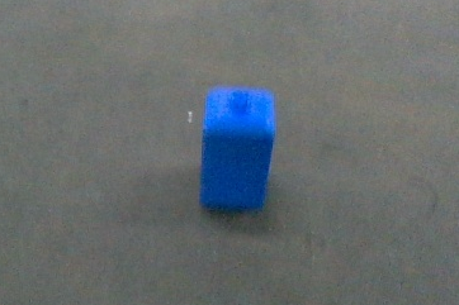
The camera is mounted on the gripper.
Give the true size of the bright-blue plastic block along its longest axis. 8.4 cm end to end.
Does the bright-blue plastic block measure wider than 7 cm across? no
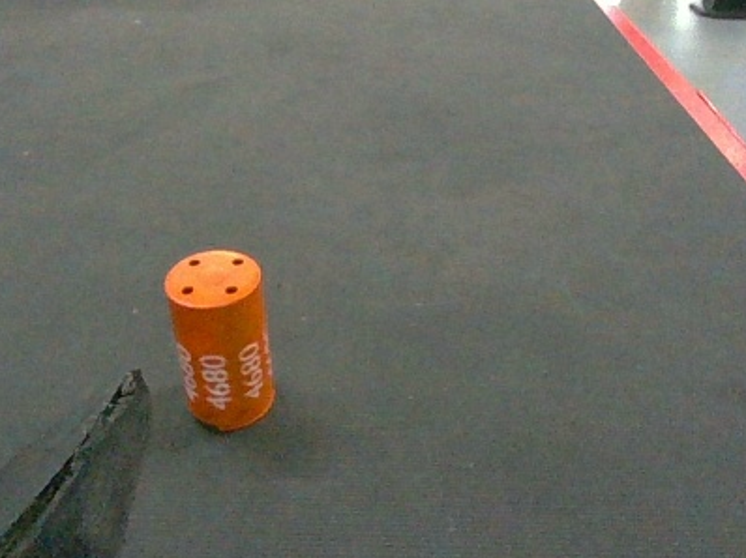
Give the true size of the orange cap along its longest axis. 9.0 cm end to end.
Does the orange cap measure wider than 7 cm across? no
